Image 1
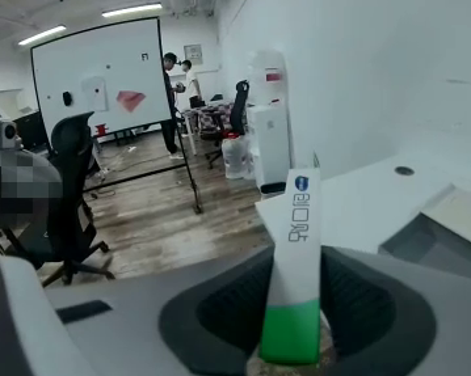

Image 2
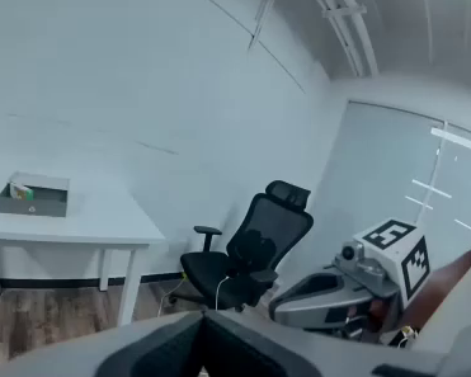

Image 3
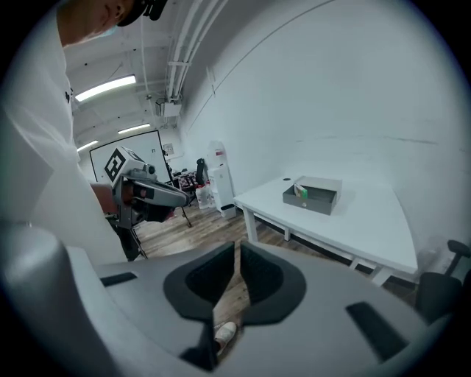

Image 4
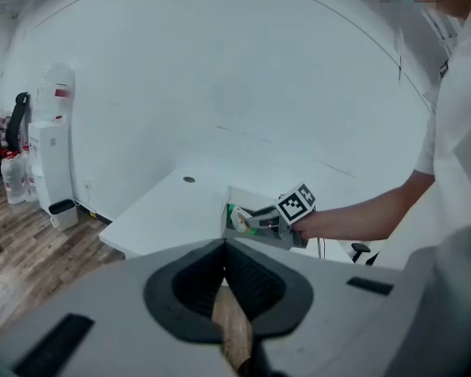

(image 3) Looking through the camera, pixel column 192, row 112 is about 239cm away.
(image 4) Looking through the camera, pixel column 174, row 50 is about 50cm away.
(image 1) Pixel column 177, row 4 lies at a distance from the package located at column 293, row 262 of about 495cm.
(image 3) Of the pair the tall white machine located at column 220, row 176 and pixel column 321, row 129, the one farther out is the tall white machine located at column 220, row 176.
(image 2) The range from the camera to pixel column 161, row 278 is 134cm.
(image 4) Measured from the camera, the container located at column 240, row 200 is 54cm away.
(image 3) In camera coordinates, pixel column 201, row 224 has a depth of 173cm.
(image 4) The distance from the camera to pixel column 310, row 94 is 62cm.
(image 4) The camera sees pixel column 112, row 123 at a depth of 63cm.
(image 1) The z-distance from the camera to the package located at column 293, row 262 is 10cm.
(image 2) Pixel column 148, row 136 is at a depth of 101cm.
